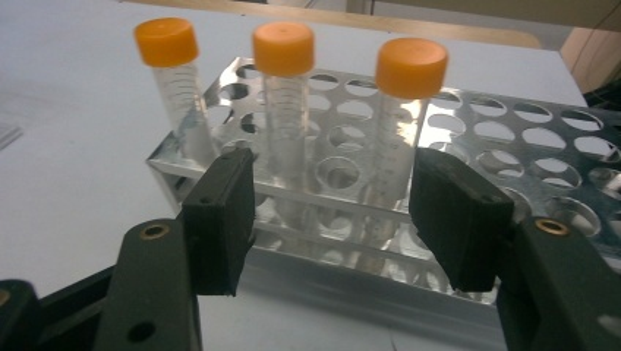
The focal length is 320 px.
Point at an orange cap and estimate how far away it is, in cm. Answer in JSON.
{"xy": [412, 59], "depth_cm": 9.2}
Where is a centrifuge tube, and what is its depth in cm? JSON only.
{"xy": [164, 34], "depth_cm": 11.0}
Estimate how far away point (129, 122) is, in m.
0.281
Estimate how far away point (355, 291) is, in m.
0.180
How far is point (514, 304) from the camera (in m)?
0.069
